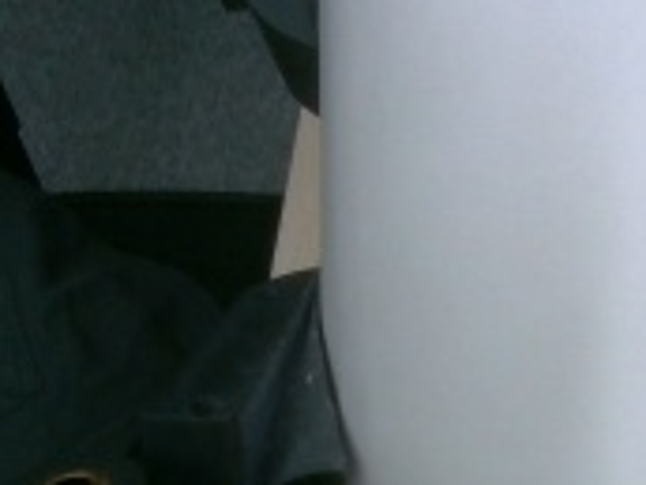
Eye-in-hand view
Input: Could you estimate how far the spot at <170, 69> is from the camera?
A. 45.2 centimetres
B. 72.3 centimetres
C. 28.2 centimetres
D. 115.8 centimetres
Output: D. 115.8 centimetres
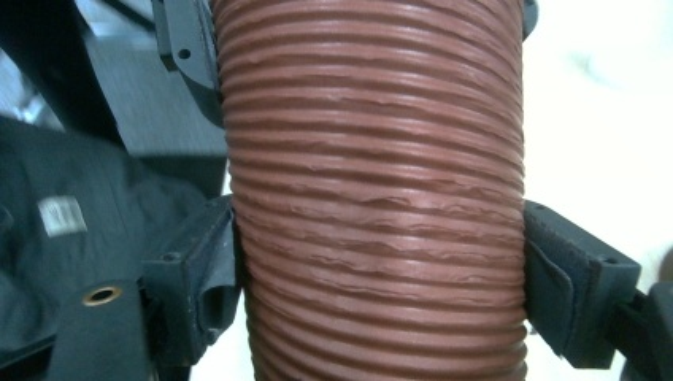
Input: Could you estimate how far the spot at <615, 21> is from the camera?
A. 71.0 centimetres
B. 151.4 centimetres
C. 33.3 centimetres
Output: C. 33.3 centimetres
